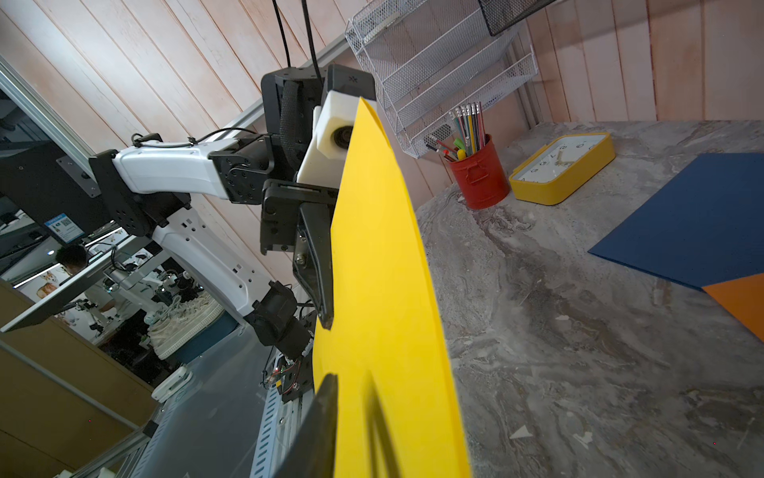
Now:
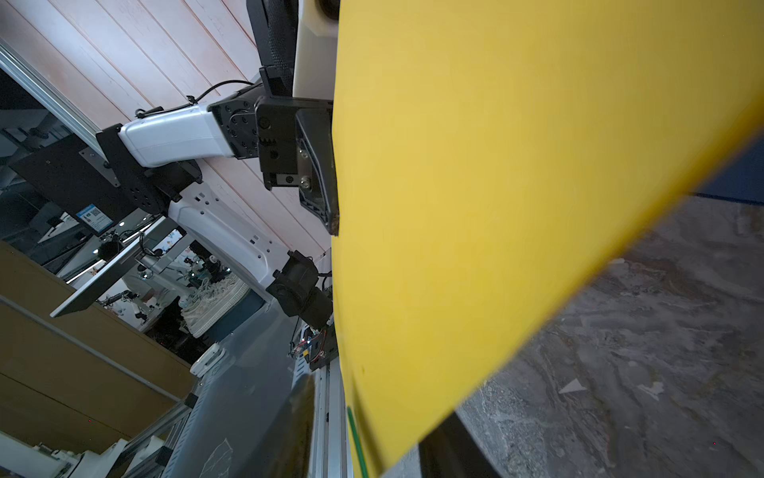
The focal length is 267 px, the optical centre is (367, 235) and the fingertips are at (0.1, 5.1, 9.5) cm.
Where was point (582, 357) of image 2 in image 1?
[530, 405]
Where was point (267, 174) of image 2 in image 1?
[264, 245]
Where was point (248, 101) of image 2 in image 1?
[249, 159]
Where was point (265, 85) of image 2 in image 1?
[268, 150]
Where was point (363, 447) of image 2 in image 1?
out of view
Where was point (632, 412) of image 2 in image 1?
[567, 459]
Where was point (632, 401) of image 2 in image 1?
[567, 448]
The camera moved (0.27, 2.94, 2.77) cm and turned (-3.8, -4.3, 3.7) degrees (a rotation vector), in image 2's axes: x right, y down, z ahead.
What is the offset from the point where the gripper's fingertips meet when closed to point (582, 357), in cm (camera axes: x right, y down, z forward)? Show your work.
In image 1: (530, 405)
Lens distortion: small
Corrected for the turn = (530, 405) rotated by (3.8, 4.3, -3.7) degrees = (562, 377)
Shift in x = 562 - 582 = -20 px
Pixels from centre = 562 - 367 = 195 px
Depth = (focal length × move right - pixels from centre × move ahead) / shift = (267 × 0.27 - 195 × 2.77) / (-20) = (72.09 - 540.15) / (-20) = -468.06 / (-20) = 23.4 cm
Right of the camera ≈ 19.0 cm
Down from the camera ≈ 9.9 cm
From the fingertips = (right, down, depth) - fingertips = (19.0, 9.9, 23.4) - (0.1, 5.1, 9.5) = (18.9, 4.8, 13.9) cm
Would the fingertips close on that exact spot? no
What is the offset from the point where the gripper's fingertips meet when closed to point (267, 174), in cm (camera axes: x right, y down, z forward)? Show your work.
In image 1: (264, 245)
Lens distortion: small, but non-square pixels can throw off triangulation
Estimated depth ≈ 20.8 cm
Right of the camera ≈ -7.8 cm
Down from the camera ≈ -4.5 cm
From the fingertips = (right, down, depth) - fingertips = (-7.8, -4.5, 20.8) - (0.1, 5.1, 9.5) = (-7.9, -9.6, 11.3) cm
Would the fingertips close on that exact spot? no
